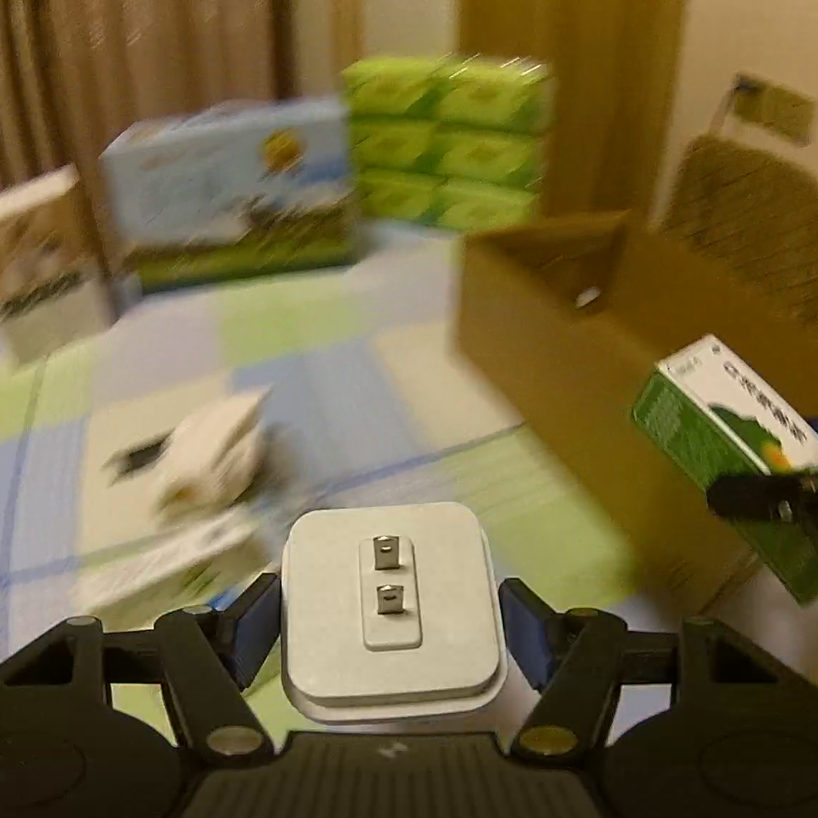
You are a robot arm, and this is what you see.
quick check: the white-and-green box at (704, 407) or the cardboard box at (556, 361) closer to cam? The white-and-green box.
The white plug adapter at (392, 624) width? Around 55 mm.
